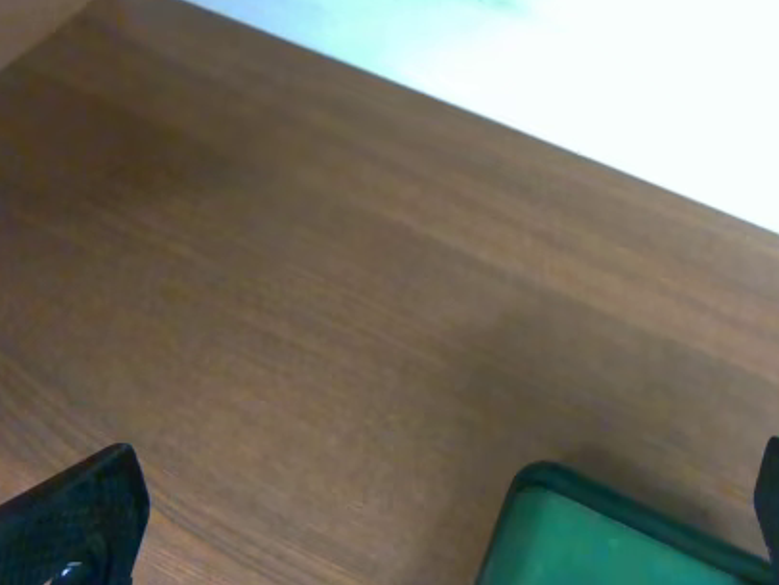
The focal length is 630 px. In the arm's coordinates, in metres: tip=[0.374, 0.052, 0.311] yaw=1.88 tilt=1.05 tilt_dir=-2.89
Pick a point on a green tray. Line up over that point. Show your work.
Green tray: pixel (584, 545)
Going straight down, the gripper lands: below the image
Offset right in the image: about 0.116 m
Offset up in the image: about 0.042 m
Image right, in the arm's axes = (cos(yaw), sin(yaw)) = (cos(1.88), sin(1.88)) = (-0.304, 0.953)
Image up, in the arm's axes = (-sin(yaw), cos(yaw)) = (-0.953, -0.304)
Move = offset right * image right + offset up * image up = 0.116 * (-0.304, 0.953) + 0.042 * (-0.953, -0.304) = (-0.075, 0.098) m
Goal = tip + move = (0.374, 0.052) + (-0.075, 0.098) = (0.299, 0.150) m
Length of the move = sqrt((-0.075)^2 + 0.098^2) = 0.123 m
Already lined up (within 0.02 m)? 0.123 >= 0.02, so no
